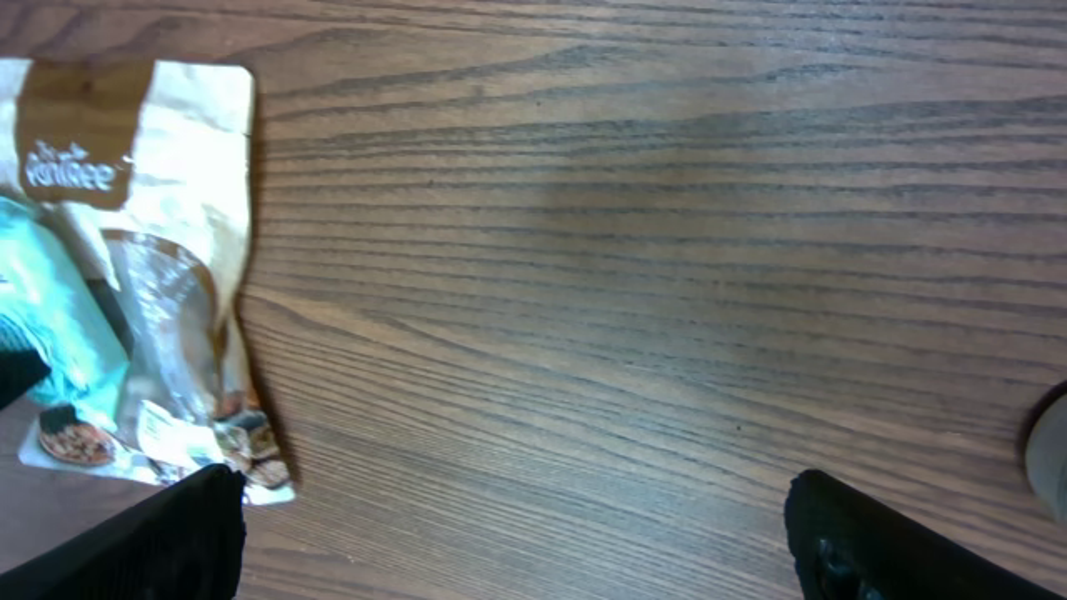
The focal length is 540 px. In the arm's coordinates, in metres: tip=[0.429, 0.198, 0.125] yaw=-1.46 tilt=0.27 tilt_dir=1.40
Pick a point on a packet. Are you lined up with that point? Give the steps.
Packet: at (124, 134)
Spot straight below the gripper: (616, 277)
Gap right in the picture ≈ -0.207 m
Gap up in the picture ≈ 0.052 m
Picture right, in the arm's axes = (cos(yaw), sin(yaw)) = (cos(-1.46), sin(-1.46)) = (0.111, -0.994)
Picture up, in the arm's axes = (-sin(yaw), cos(yaw)) = (0.994, 0.111)
Move = gap right × picture right + gap up × picture up = -0.207 × (0.111, -0.994) + 0.052 × (0.994, 0.111) = (0.029, 0.212) m
New position = tip + move = (0.429, 0.198) + (0.029, 0.212) = (0.458, 0.410) m
Distance to move = √(0.029² + 0.212²) = 0.214 m
Lined up (within 0.02 m)? 0.214 ≥ 0.02, so no
